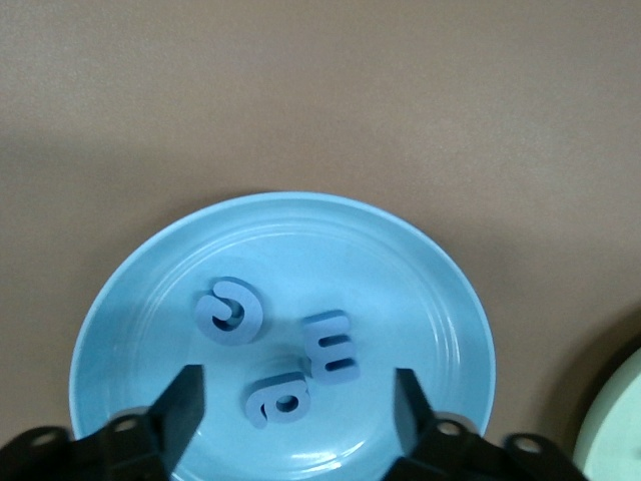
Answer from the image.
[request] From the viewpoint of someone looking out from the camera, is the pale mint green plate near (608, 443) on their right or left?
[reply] right
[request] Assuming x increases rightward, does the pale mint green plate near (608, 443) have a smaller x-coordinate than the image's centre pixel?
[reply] no
